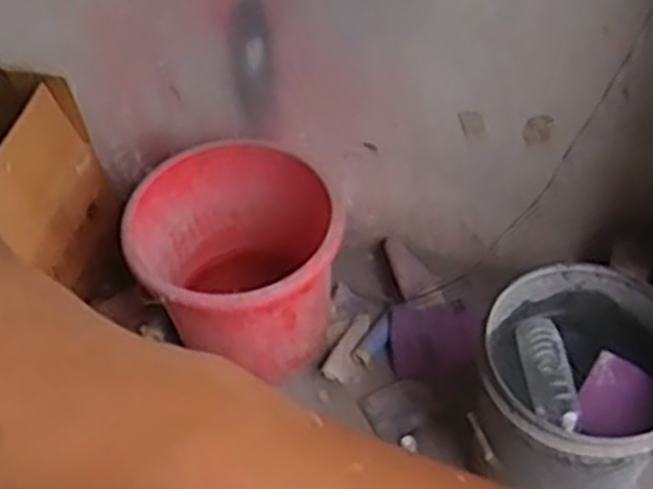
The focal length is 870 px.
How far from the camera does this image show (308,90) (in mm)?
1588

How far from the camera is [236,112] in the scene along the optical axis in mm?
1657

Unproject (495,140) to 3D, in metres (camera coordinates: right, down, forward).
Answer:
(0.305, -0.185, 1.561)

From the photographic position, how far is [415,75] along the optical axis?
4.882 ft

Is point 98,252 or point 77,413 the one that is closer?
point 77,413

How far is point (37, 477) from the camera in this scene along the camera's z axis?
20.2 centimetres

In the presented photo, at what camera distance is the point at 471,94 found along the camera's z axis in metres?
1.516

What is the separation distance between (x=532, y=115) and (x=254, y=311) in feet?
1.983

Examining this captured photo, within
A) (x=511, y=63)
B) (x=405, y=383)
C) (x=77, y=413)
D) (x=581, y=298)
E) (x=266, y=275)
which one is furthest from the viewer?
(x=266, y=275)

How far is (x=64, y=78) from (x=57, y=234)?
288 millimetres

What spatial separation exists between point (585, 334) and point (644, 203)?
31.1cm

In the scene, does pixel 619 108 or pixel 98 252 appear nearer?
pixel 619 108

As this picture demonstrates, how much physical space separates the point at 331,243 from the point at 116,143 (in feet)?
1.881

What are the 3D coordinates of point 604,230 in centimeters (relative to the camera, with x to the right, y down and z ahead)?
(52.6, -2.5, 162.5)

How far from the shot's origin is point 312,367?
1674 mm

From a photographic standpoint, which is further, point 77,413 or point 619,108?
point 619,108

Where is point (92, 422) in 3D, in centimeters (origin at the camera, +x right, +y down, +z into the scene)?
(-5.5, 4.2, 20.7)

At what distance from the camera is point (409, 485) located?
0.248 metres

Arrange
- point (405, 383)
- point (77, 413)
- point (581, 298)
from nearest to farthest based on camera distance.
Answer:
point (77, 413) → point (581, 298) → point (405, 383)

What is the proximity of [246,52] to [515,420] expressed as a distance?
2.598 feet

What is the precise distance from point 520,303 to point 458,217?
0.420m

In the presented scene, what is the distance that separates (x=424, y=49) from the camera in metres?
1.436

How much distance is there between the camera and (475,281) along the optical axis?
1728mm
